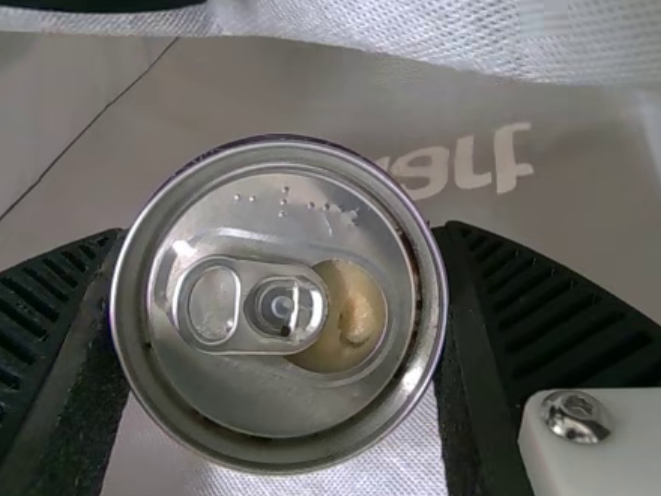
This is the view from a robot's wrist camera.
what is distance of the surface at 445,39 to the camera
I'd say 9.9 cm.
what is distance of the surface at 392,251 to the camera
I'd say 10.0 cm.
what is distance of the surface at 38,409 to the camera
I'd say 7.5 cm.
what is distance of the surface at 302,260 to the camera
I'd say 9.9 cm.
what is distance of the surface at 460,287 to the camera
I'd say 9.7 cm.
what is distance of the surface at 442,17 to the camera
I'd say 9.6 cm.
